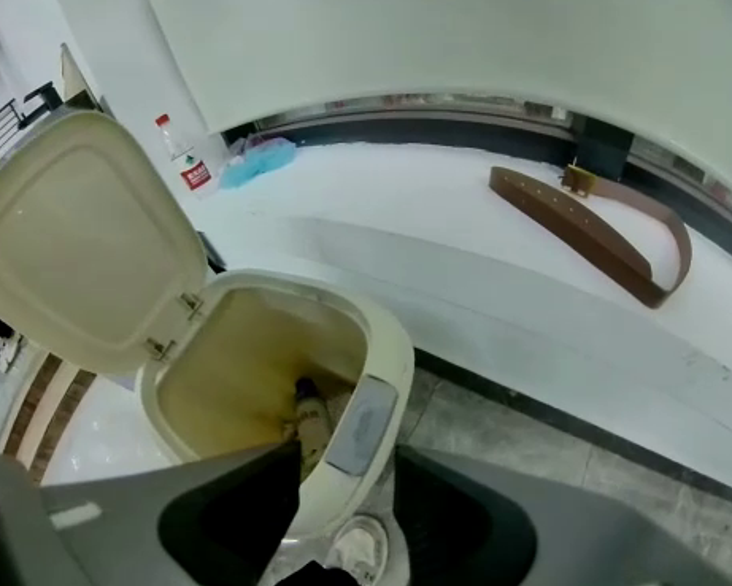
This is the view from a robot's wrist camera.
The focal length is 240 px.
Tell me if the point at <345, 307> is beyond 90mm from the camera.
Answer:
yes
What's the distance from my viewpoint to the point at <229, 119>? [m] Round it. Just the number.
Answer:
0.51
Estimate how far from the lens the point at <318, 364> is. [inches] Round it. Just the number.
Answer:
18
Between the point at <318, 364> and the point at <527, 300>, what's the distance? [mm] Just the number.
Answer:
367
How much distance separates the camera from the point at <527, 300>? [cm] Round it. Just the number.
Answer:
23
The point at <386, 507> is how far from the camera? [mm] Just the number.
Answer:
352
